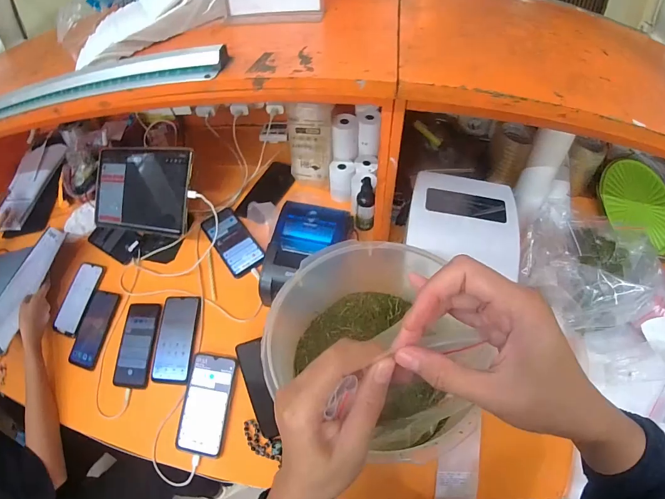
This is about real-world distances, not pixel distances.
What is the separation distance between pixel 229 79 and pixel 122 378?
0.522 metres

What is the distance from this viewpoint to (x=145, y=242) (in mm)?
759

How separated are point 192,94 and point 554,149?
550 millimetres

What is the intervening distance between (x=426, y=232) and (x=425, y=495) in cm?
38.6

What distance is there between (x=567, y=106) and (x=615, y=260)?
0.350 meters

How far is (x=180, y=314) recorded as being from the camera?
25.83 inches

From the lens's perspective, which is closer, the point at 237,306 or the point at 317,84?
the point at 317,84

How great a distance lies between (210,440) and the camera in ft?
1.706

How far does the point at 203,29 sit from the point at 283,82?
0.224 metres

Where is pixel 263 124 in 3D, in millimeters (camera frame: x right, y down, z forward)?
(-175, -312, 924)

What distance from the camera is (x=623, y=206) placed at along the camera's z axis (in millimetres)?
689

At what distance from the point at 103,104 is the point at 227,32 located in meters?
0.198

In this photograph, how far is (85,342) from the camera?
623 mm

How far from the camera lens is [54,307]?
2.203 feet

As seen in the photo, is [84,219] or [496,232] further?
[84,219]

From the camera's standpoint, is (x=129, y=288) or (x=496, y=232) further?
(x=129, y=288)

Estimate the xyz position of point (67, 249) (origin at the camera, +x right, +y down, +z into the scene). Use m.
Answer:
(-0.627, -0.008, 0.755)

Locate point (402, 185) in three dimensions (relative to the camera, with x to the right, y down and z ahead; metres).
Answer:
(0.152, -0.142, 0.836)

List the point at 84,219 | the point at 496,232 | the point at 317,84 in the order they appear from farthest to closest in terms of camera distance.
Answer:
the point at 84,219
the point at 496,232
the point at 317,84

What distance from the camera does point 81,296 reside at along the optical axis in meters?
0.683

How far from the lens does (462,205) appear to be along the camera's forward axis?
1.858 ft

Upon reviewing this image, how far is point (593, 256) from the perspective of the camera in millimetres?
557

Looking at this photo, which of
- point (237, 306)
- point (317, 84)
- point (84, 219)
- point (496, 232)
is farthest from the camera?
point (84, 219)
